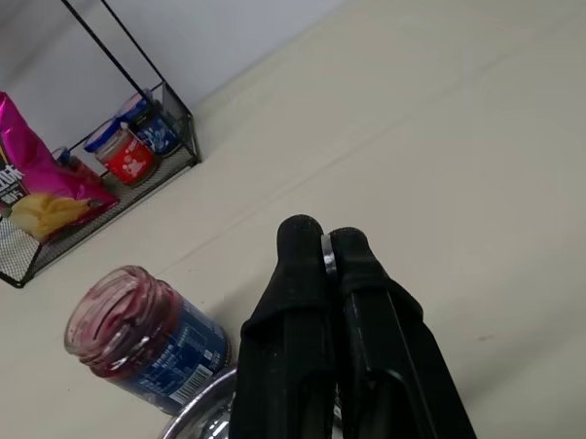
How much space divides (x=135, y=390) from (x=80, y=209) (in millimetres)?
369

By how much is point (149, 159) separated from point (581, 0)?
1.576 ft

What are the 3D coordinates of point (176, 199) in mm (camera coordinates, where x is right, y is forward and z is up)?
(-131, 431, 23)

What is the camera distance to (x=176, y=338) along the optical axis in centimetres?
20.2

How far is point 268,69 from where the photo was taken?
0.568m

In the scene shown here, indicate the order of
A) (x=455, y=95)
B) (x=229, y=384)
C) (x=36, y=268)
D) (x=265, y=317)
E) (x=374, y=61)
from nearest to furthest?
1. (x=265, y=317)
2. (x=229, y=384)
3. (x=455, y=95)
4. (x=374, y=61)
5. (x=36, y=268)

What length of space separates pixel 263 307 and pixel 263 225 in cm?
24.4

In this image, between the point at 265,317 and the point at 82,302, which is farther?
the point at 82,302

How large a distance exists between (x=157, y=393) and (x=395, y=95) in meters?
0.298

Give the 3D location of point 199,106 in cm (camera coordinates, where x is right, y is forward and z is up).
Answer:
(-15.2, 62.0, 18.3)

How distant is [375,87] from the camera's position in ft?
1.228

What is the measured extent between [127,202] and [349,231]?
46.7 cm

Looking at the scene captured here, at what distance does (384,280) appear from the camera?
0.072m

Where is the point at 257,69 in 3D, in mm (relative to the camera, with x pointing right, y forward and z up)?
(-55, 593, 232)

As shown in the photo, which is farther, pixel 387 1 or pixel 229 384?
pixel 387 1

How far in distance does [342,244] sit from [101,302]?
0.162 m

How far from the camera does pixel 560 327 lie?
161 mm

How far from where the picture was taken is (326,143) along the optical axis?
1.142 feet

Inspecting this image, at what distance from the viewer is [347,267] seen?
77 millimetres

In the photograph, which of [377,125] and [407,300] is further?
[377,125]

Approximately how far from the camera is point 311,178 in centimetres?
32.2

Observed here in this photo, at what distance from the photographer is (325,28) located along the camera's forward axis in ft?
1.837

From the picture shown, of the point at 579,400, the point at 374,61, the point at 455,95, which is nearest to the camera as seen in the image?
the point at 579,400
